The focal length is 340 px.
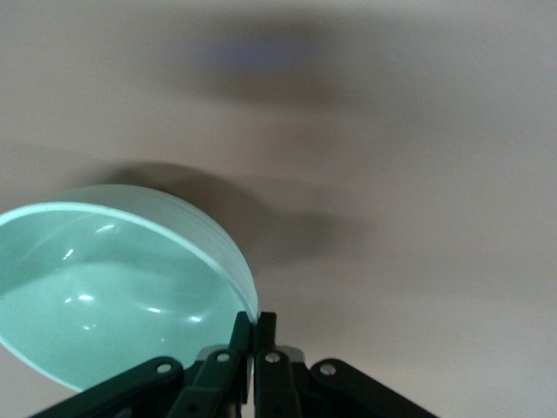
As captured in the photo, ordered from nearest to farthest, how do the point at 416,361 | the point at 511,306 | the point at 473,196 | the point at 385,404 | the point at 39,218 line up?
the point at 385,404 → the point at 39,218 → the point at 473,196 → the point at 511,306 → the point at 416,361

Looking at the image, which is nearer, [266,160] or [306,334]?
[266,160]

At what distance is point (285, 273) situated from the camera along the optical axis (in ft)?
0.676

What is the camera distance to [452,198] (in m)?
0.176

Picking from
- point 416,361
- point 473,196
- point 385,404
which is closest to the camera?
point 385,404

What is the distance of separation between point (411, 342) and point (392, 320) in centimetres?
2.8

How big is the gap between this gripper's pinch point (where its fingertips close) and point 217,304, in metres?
0.037

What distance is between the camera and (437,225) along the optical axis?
185 millimetres

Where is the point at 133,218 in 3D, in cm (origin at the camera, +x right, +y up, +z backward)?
(-5.4, -0.3, -12.3)

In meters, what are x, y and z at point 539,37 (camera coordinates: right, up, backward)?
(0.106, 0.071, -0.138)

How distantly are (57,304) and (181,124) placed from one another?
0.113 meters

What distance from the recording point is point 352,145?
0.164 metres

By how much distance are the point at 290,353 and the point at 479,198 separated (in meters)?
0.127

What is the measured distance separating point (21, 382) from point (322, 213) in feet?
0.961

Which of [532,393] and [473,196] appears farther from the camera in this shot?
[532,393]

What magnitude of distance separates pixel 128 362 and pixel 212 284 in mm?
64

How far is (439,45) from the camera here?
140mm

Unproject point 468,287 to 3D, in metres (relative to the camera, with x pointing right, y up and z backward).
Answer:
(0.117, -0.048, -0.208)

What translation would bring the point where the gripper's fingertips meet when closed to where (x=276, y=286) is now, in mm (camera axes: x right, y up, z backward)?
(8, 12, -48)

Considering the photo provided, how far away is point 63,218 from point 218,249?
0.269 ft

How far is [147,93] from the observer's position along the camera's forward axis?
0.506ft

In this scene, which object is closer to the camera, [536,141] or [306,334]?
[536,141]

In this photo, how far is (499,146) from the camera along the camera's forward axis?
16.2cm

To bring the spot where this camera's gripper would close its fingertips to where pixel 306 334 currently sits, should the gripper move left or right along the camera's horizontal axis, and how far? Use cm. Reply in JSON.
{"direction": "right", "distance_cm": 2.9}

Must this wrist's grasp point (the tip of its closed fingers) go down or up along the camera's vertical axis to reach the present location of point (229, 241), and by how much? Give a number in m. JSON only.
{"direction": "up", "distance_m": 0.045}

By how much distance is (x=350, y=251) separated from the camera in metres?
0.196

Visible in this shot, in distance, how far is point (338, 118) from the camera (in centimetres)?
15.8
